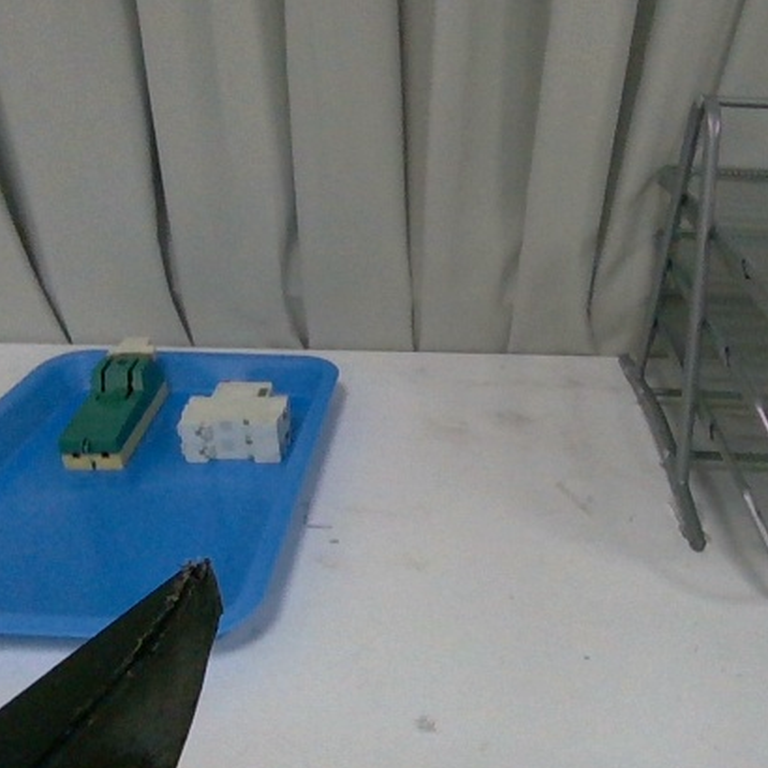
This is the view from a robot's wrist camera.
Q: Can you tell whether the white block component at (240, 422) is broader than 4 centimetres?
A: Yes
Q: Which one is less deep in the scene, the green component at (128, 381) or the blue plastic tray at (2, 544)? Answer in a sentence.
A: Of the blue plastic tray at (2, 544) and the green component at (128, 381), the one nearer the lens is the blue plastic tray.
Q: How much is the distance from the blue plastic tray at (2, 544) to the white block component at (240, 422)? Answer in a sentence.
A: The blue plastic tray at (2, 544) and the white block component at (240, 422) sit about 17.9 centimetres from each other.
